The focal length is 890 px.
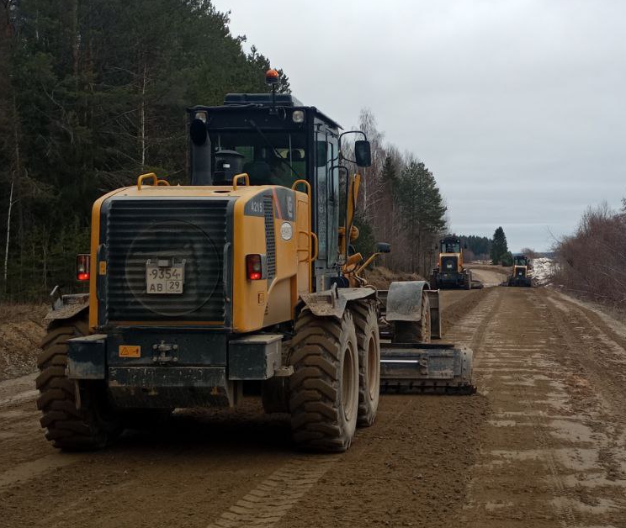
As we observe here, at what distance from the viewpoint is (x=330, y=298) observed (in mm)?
8492

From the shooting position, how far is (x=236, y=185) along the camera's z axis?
333 inches

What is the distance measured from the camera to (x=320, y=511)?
20.9 feet

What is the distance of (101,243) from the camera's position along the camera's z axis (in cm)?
771

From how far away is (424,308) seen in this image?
1383 cm

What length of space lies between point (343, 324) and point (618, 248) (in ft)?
113

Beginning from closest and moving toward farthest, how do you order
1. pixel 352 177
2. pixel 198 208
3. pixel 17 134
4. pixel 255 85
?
pixel 198 208, pixel 352 177, pixel 17 134, pixel 255 85

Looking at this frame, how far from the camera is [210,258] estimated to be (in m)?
7.56

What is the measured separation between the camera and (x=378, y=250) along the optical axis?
39.4ft

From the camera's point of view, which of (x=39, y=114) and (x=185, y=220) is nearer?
(x=185, y=220)

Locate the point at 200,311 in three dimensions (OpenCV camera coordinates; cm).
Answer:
(-95, 40, 760)

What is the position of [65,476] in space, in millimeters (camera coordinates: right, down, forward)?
(-2027, 1731, 7397)

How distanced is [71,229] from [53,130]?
3.99 meters

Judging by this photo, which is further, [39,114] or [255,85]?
[255,85]

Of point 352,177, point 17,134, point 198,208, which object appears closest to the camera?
point 198,208

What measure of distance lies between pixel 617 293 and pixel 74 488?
119 ft

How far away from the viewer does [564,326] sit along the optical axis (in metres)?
25.0

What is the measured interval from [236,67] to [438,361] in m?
24.6

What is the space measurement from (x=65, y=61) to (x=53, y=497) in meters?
21.5

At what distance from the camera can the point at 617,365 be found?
1609 cm

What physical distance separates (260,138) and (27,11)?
1860 centimetres

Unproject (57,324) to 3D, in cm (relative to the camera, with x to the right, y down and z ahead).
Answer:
(-234, 55, 821)

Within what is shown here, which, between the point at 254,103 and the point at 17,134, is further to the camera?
the point at 17,134
